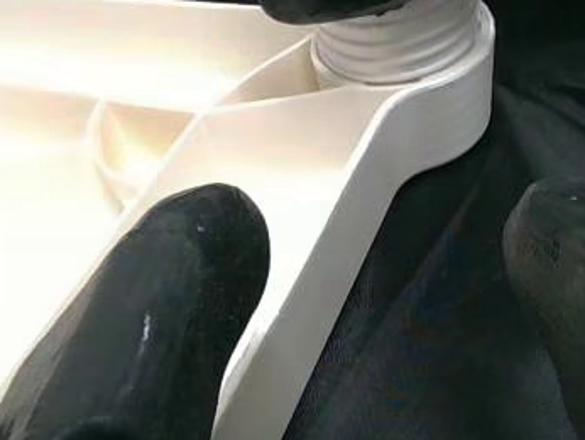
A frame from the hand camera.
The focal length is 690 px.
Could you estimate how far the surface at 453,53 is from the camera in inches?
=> The surface at 453,53 sits about 6.8 inches away.
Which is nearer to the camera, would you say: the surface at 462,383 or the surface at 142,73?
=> The surface at 462,383 sits closer.
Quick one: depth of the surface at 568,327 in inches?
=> 3.2 inches, roughly.
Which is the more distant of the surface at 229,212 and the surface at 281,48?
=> I think the surface at 281,48.
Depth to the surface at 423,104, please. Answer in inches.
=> I'd say 6.9 inches.
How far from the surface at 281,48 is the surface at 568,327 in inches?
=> My estimate is 5.7 inches.
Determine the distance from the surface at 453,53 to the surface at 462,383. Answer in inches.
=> Estimated: 3.2 inches.
